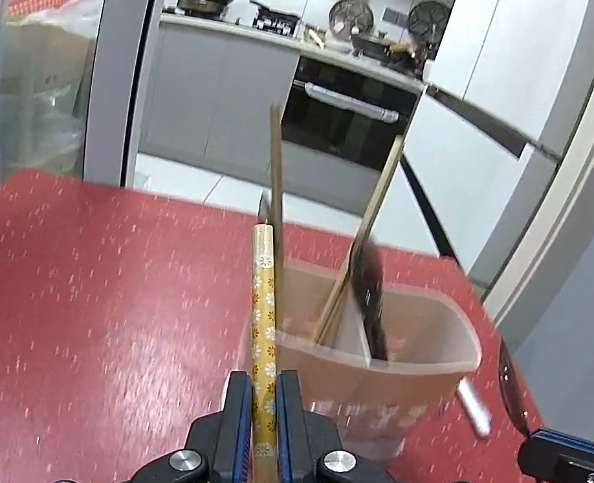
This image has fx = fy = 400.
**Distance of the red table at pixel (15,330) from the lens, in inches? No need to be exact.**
11 in

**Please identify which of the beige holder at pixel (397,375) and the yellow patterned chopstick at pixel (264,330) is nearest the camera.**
The yellow patterned chopstick

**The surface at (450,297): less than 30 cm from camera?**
No

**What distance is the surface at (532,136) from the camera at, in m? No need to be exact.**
0.58 m

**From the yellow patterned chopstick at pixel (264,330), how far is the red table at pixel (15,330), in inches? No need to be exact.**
12 in

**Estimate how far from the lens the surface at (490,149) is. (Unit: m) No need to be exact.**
0.74 m

